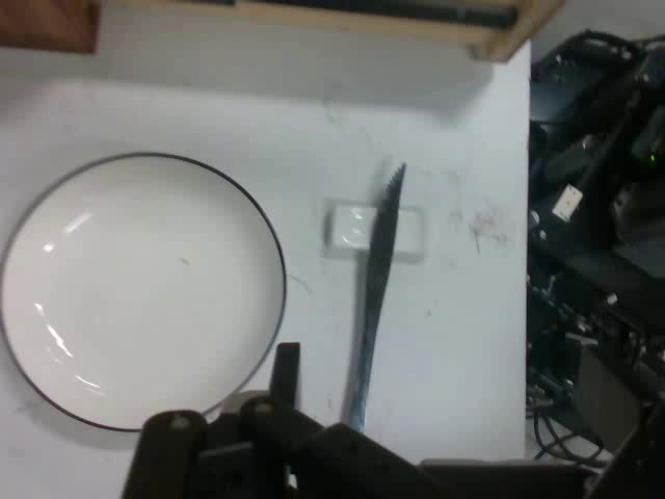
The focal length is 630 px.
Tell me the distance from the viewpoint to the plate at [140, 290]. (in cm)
42.7 cm.
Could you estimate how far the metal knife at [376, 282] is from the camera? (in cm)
43.8 cm.
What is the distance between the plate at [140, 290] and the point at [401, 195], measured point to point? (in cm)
19.5 cm.
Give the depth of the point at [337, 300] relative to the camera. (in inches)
17.5 in.
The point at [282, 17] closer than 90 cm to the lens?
Yes.
